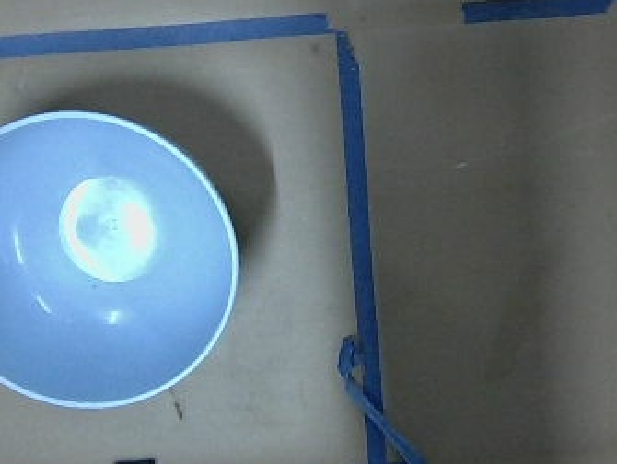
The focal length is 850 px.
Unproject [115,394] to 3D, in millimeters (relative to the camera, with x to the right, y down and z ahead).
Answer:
(-90, 75, 412)

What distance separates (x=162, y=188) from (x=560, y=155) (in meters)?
0.196

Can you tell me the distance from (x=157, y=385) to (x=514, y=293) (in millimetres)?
182

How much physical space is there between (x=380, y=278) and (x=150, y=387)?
0.123m

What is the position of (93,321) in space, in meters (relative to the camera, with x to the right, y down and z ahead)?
(-0.107, 0.044, 0.440)

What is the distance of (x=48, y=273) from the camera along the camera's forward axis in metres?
0.437

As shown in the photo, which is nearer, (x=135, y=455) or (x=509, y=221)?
(x=509, y=221)

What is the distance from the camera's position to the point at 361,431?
465mm

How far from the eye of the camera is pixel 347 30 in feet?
1.308

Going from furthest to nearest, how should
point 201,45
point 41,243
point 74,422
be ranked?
1. point 74,422
2. point 41,243
3. point 201,45

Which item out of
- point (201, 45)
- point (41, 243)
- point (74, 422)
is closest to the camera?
point (201, 45)

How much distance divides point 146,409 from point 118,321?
0.190ft

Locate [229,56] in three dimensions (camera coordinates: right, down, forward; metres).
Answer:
(-0.038, -0.084, 0.406)

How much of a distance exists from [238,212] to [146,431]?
5.22 inches

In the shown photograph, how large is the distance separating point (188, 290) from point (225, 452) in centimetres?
10.2

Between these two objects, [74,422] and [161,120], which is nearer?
[161,120]

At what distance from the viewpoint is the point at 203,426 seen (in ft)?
1.539

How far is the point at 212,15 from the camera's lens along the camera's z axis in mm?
400

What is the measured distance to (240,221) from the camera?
43.3 cm

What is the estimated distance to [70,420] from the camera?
47.2cm

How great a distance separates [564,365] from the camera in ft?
1.470

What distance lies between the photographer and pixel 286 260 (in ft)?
1.437

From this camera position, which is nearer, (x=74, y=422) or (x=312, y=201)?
(x=312, y=201)
